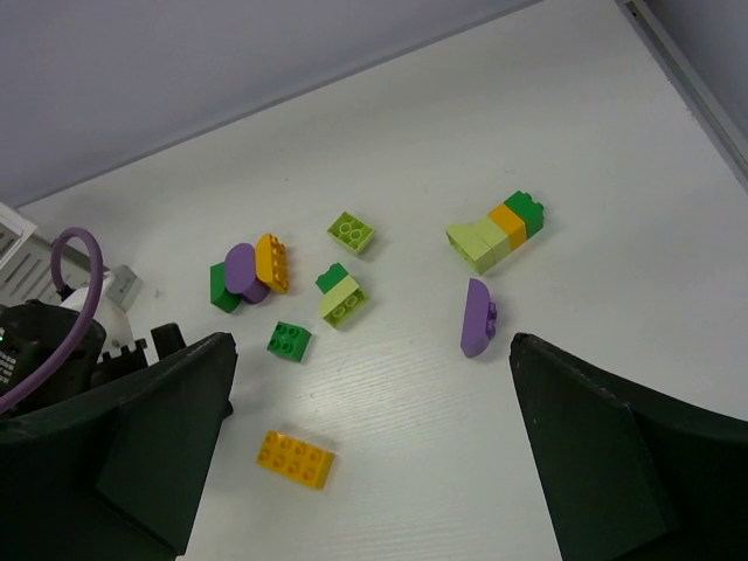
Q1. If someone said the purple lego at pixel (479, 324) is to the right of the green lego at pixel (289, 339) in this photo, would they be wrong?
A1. no

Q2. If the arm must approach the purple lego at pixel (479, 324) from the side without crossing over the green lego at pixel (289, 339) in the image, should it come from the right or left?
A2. right

